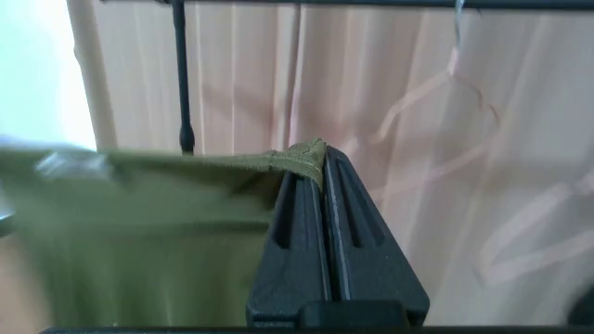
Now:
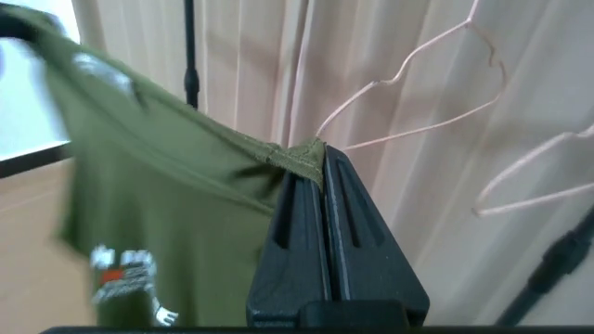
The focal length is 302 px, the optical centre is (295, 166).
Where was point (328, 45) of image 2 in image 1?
[319, 93]
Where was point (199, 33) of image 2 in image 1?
[195, 85]
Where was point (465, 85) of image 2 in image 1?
[459, 128]
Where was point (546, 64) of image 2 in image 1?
[537, 105]
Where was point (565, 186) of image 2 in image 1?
[575, 228]
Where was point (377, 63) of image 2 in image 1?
[369, 109]
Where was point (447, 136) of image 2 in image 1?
[446, 179]
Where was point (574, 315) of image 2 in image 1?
out of view
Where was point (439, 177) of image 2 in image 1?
[441, 221]
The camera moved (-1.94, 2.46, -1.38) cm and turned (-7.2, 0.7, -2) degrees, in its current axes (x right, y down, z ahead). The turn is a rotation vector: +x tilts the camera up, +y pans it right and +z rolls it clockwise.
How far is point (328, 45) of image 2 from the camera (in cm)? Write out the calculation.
Same point in image 1: (319, 93)
Lens distortion: small
Without the rotation = (319, 93) rotated by (7.2, -0.7, 2) degrees = (319, 52)
Parallax in x = 319 - 328 = -9 px, too small to triangulate
Depth ≈ 72.1 cm
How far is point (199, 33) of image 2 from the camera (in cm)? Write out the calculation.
Same point in image 1: (195, 85)
Lens distortion: small
Without the rotation = (195, 85) rotated by (7.2, -0.7, 2) degrees = (190, 38)
Parallax in x = 190 - 199 = -9 px, too small to triangulate
Depth ≈ 88.1 cm
